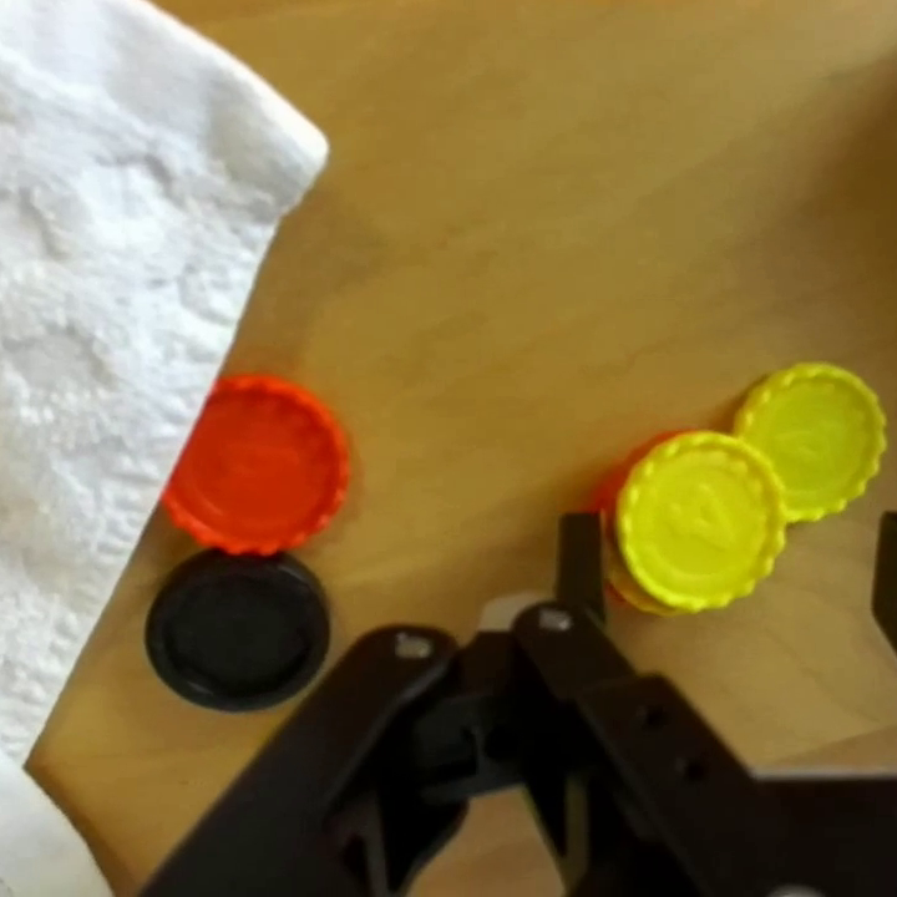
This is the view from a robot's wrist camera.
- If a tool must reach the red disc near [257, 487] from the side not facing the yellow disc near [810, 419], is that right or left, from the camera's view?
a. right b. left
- b.
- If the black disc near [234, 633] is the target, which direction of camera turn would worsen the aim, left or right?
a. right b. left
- a.
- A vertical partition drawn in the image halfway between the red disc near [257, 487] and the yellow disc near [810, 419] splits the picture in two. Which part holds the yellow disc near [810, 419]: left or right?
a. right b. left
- a.
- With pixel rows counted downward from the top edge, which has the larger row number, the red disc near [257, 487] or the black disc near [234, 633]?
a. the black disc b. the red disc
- a.
